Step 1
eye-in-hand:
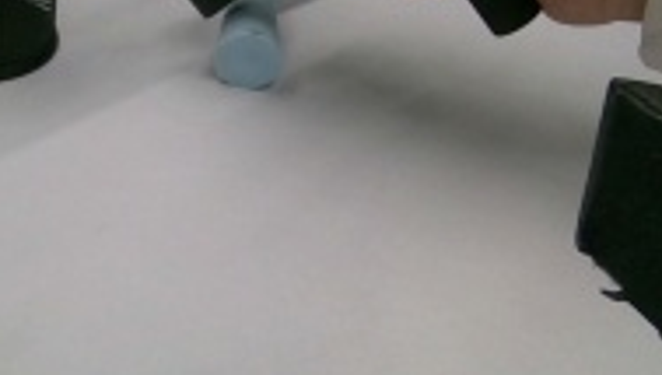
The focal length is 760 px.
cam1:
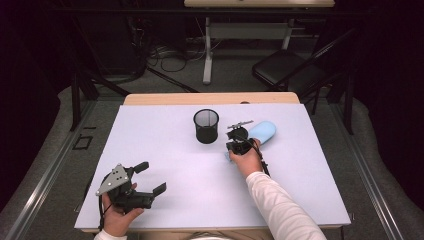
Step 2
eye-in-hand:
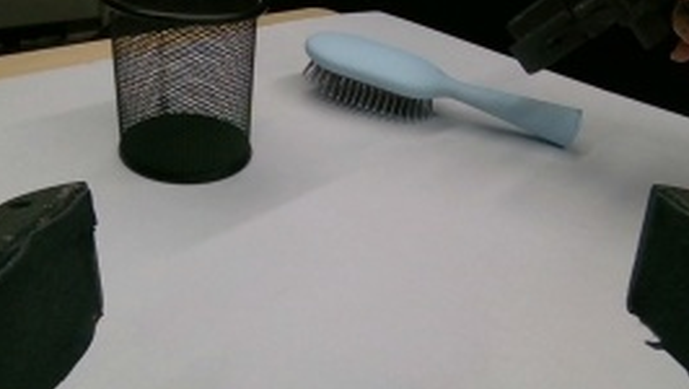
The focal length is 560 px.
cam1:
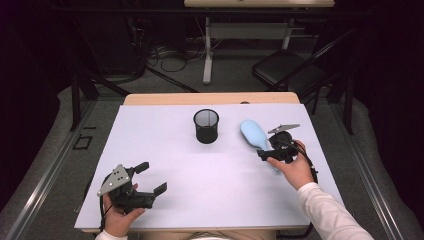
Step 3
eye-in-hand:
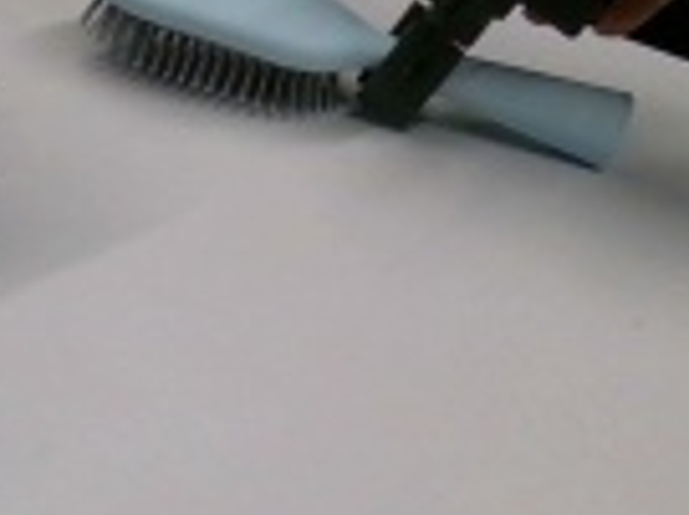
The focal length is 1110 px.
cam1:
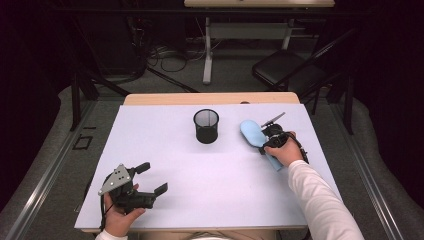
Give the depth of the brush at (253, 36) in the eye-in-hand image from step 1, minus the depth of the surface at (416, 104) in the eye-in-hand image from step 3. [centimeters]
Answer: -10.0 centimetres.
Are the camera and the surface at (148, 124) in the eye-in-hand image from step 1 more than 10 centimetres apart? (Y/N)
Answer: Y.
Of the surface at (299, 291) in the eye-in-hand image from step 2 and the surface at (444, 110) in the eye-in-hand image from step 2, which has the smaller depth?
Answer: The surface at (299, 291) in the eye-in-hand image from step 2.
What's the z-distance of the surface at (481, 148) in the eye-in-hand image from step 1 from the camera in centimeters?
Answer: Approximately 36.7 centimetres.
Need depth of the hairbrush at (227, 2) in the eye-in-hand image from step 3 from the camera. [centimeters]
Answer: Approximately 44.6 centimetres.
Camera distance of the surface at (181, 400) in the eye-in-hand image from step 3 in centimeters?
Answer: Approximately 28.5 centimetres.
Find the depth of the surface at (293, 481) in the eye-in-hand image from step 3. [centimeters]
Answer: Approximately 27.0 centimetres.
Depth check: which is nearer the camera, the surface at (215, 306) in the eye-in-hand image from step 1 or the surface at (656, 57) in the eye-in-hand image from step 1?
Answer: The surface at (215, 306) in the eye-in-hand image from step 1.
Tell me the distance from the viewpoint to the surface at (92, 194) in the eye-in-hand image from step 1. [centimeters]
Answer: Approximately 27.3 centimetres.
